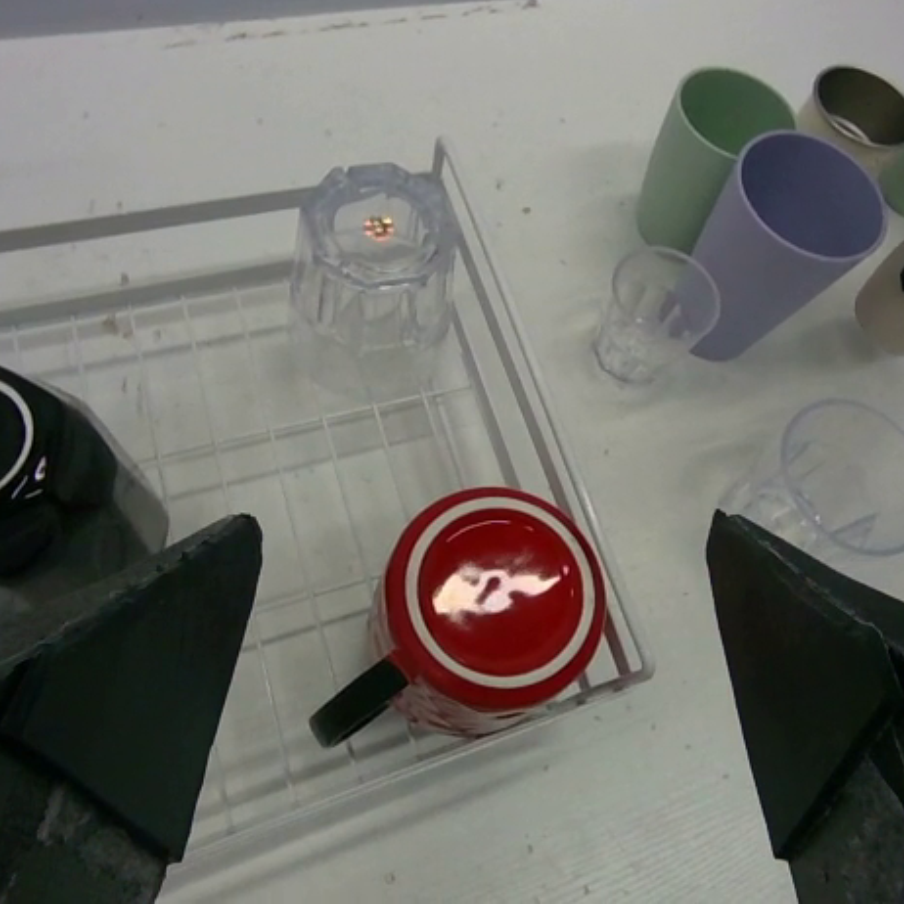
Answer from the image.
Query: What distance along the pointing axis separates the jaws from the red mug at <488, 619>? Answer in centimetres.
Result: Approx. 5.1 cm
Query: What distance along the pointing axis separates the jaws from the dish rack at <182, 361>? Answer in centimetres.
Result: Approx. 23.5 cm
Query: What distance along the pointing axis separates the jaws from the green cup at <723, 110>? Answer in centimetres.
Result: Approx. 39.4 cm
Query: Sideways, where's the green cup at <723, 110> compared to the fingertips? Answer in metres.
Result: Right by 0.140 m
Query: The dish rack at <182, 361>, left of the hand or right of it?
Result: Left
